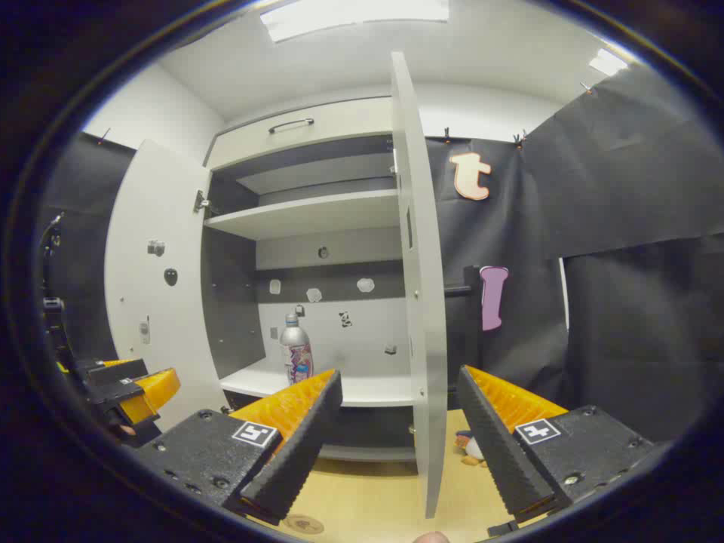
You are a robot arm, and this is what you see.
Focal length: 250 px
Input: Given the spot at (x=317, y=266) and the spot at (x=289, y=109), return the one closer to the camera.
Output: spot at (x=289, y=109)
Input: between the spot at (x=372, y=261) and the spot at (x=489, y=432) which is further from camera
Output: spot at (x=372, y=261)
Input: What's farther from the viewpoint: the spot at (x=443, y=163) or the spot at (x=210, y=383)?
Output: spot at (x=443, y=163)
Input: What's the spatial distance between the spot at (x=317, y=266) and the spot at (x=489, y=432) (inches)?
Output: 25.3
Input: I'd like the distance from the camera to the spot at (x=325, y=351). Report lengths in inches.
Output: 26.0
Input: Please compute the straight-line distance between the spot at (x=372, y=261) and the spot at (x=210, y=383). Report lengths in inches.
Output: 21.8
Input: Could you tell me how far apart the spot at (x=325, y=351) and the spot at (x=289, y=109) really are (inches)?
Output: 29.6
